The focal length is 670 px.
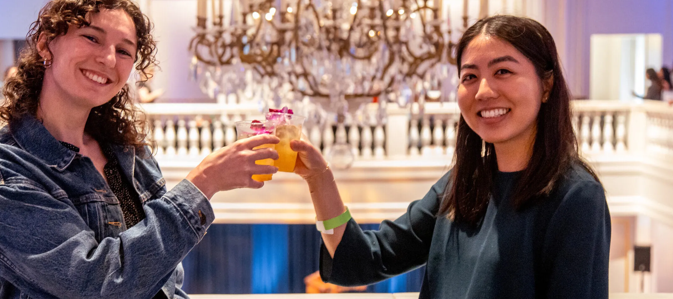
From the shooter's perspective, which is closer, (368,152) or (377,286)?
(368,152)

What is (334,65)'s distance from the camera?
12.9ft

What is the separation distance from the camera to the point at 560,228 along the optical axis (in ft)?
4.23

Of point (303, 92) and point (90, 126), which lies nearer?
point (90, 126)

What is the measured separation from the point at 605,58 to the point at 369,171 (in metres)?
6.82

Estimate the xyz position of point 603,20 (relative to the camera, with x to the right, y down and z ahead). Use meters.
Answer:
(4.10, -1.98, 10.42)

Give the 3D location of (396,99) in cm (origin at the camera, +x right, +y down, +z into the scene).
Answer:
(39, -33, 437)

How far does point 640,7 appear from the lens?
10.5 m

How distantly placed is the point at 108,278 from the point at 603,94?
13450 millimetres

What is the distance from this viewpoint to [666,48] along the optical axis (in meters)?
10.7

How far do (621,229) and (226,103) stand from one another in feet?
17.3

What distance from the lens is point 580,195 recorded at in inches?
50.7

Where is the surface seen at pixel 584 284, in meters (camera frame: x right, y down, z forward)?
(0.46, 0.25, 1.25)

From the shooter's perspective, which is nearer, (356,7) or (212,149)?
(356,7)

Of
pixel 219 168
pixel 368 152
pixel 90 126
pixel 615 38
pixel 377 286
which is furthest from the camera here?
pixel 615 38

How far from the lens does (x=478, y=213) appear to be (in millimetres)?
1454

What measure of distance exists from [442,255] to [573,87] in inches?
352

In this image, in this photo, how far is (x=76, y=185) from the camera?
120 centimetres

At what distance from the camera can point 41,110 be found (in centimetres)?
125

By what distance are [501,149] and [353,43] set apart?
2.64 meters

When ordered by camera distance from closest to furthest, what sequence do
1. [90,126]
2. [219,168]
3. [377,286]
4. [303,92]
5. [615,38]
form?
[219,168]
[90,126]
[303,92]
[377,286]
[615,38]

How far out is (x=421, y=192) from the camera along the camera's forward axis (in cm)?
784

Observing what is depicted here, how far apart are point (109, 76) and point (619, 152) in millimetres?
7846
